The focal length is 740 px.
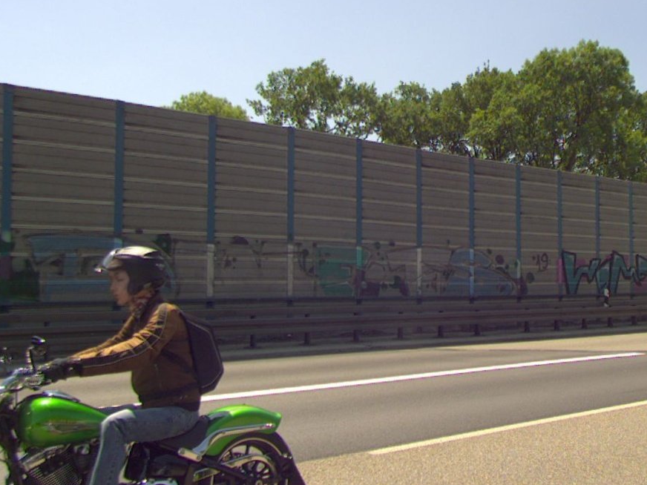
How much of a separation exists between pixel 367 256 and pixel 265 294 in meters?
3.11

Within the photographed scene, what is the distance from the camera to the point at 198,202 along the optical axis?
16.3 metres

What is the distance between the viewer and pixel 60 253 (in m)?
14.6

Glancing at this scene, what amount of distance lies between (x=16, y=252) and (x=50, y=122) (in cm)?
246

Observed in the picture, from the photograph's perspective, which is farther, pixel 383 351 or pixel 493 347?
pixel 493 347

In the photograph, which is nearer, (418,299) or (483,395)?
(483,395)

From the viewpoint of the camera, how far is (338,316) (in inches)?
642

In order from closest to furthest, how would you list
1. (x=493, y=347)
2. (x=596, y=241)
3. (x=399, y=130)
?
(x=493, y=347)
(x=596, y=241)
(x=399, y=130)

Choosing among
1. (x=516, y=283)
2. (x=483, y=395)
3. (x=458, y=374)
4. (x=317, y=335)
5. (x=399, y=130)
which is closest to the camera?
(x=483, y=395)

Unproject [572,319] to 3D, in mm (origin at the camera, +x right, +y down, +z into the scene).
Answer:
(8012, 2398, 22846)

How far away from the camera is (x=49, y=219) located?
14598 millimetres

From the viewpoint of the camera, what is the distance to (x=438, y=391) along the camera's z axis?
382 inches

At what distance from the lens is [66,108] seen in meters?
14.9

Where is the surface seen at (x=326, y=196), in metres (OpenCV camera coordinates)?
(0.12, -1.07, 18.11)

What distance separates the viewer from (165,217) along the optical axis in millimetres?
15832

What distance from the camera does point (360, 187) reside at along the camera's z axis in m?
18.7

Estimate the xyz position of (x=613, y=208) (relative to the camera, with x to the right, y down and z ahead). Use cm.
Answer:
(1008, -115, 2464)

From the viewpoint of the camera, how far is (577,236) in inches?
924

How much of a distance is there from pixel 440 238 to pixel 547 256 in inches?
178

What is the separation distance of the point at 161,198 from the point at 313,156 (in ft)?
13.1

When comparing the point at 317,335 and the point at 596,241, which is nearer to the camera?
the point at 317,335

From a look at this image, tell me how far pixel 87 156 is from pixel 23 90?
1559 millimetres

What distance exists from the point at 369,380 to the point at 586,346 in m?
7.33
